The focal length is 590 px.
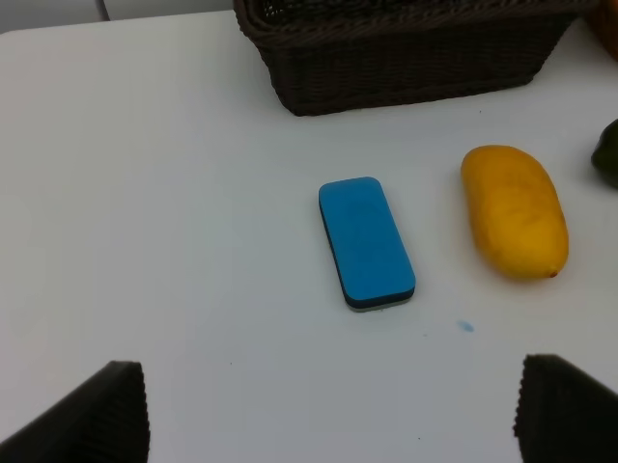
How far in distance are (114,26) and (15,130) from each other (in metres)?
0.16

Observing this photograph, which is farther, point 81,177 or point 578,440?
point 81,177

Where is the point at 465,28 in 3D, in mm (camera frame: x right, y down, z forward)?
(123, -157, 463)

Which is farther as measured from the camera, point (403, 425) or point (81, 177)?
point (81, 177)

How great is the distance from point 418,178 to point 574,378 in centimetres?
37.9

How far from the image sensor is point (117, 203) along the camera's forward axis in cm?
46.9

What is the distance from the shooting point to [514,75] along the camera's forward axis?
1.684ft

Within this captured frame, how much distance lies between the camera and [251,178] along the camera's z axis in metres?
0.48

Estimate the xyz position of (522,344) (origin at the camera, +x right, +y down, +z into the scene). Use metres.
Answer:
(0.139, 0.075, 0.383)

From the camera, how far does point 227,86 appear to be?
0.55 meters

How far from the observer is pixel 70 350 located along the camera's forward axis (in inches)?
15.56

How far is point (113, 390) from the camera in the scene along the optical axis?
99mm

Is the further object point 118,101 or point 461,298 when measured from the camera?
point 118,101

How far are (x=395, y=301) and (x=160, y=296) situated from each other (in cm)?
16.4

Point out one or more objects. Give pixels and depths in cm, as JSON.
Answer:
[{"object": "eraser", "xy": [365, 242], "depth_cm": 41.7}]

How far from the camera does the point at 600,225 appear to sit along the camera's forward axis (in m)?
0.44

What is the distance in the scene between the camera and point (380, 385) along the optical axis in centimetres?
37.1

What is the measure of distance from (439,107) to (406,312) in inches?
8.11
